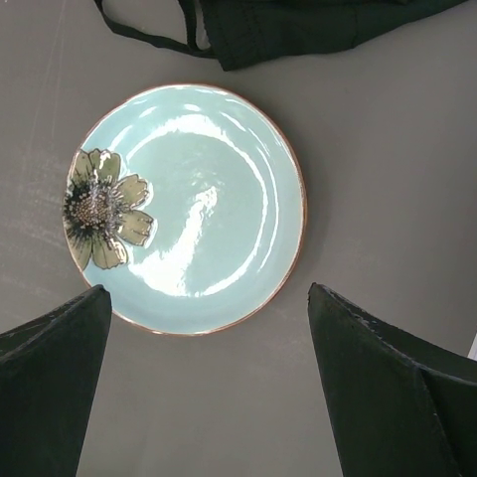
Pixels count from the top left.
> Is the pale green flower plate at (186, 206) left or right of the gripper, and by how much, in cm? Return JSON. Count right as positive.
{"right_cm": -2.2}
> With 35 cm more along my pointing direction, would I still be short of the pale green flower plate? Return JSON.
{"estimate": false}
